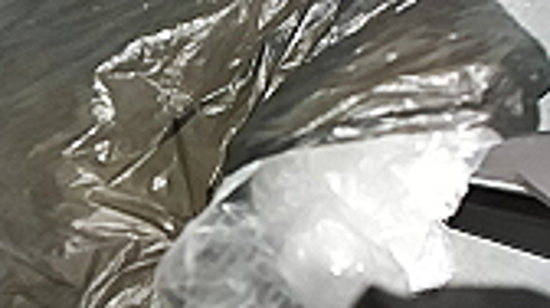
**Question:** camera to the spot at <188, 37> distance pls
Use centimeters. Just the number.
**Answer:** 14

**Question:** How far is the spot at <237, 96> from me, looking through this camera? Use centimeters. Just the number.
**Answer:** 15

**Question:** Depth estimate for the spot at <155, 204>, please. Use centimeters. Just the number.
**Answer:** 14

